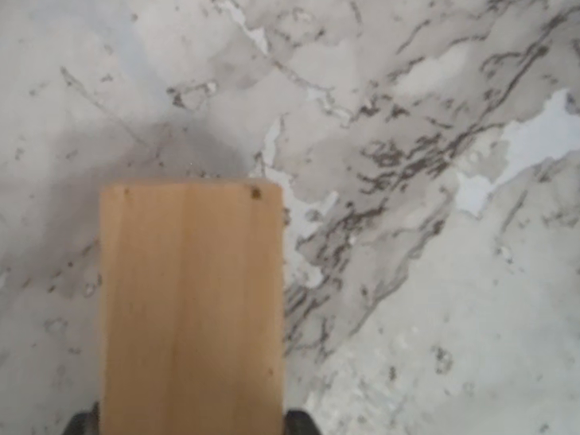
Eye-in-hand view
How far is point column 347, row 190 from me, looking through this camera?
about 0.112 meters

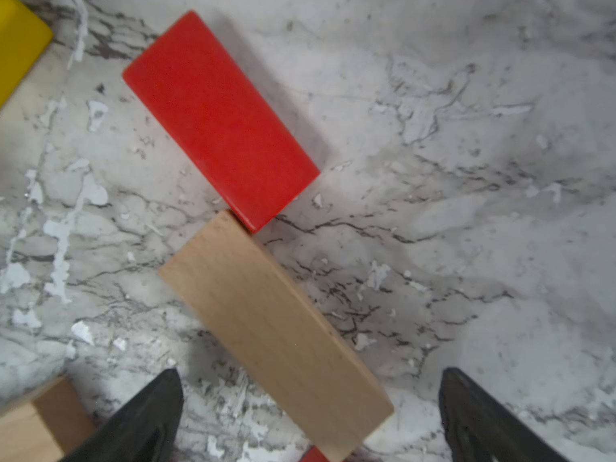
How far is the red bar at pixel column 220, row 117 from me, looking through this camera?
about 0.084 meters

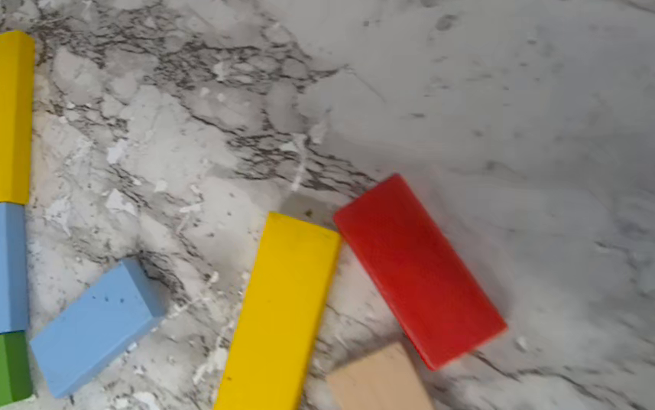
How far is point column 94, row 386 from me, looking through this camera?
about 0.230 meters

